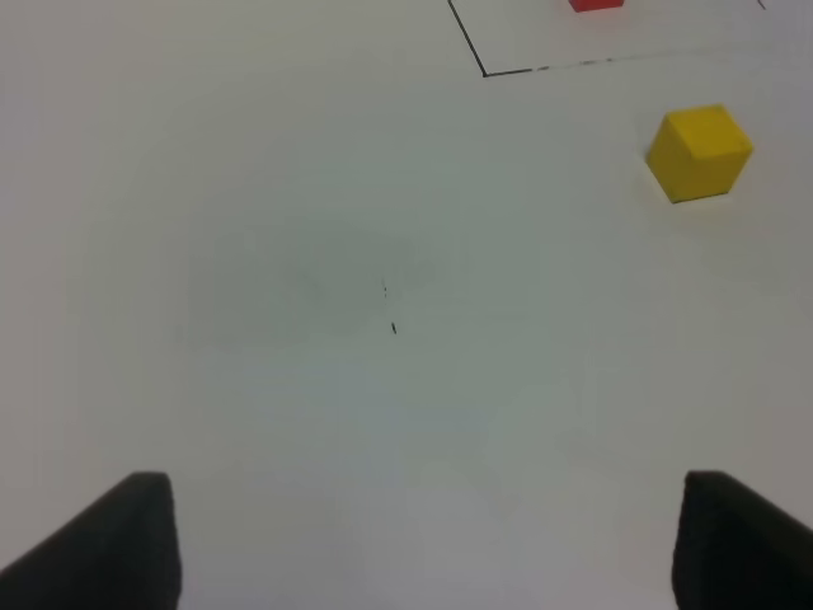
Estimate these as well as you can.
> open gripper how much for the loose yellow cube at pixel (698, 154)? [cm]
6.1 cm.
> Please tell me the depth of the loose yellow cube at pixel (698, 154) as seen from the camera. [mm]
443 mm.
